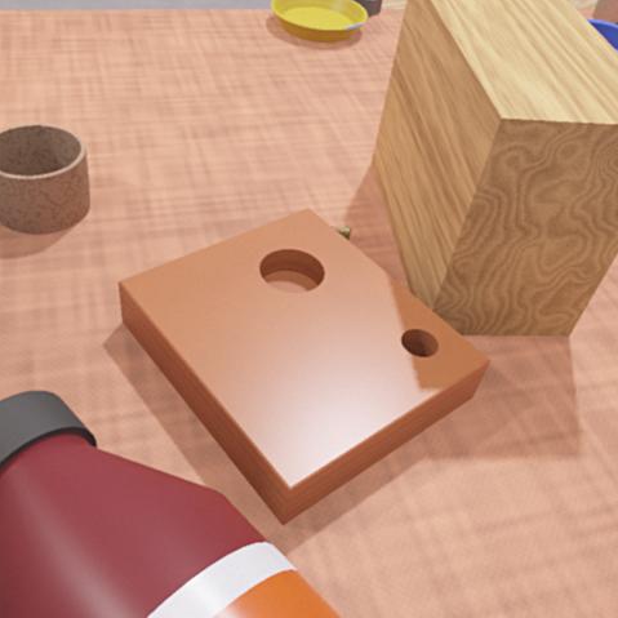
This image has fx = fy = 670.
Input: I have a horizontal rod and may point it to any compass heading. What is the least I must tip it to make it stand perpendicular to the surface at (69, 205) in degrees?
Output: 2
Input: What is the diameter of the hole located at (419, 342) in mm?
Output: 12
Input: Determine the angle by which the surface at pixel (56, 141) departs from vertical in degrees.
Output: 1
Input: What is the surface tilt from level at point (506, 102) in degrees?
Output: 0
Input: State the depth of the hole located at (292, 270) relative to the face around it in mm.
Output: 10
